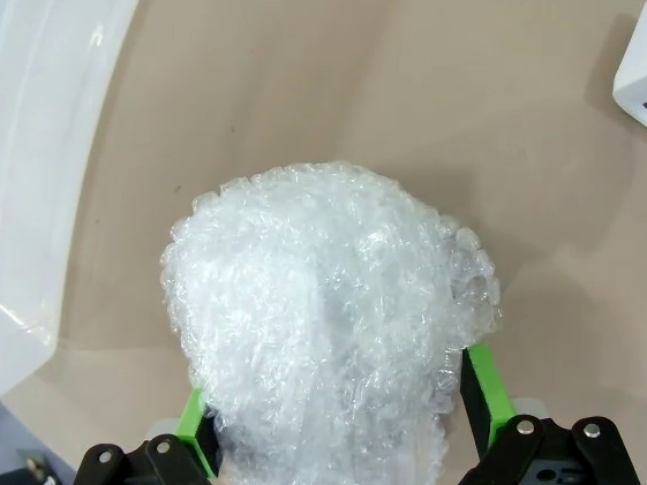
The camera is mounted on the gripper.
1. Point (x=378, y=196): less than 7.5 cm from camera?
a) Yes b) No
b) No
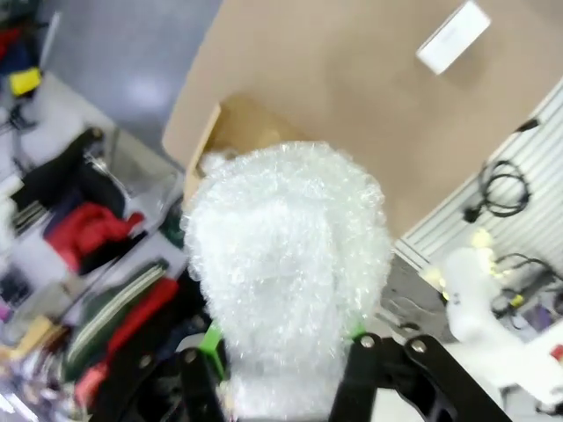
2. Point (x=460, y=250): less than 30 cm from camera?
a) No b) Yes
a) No
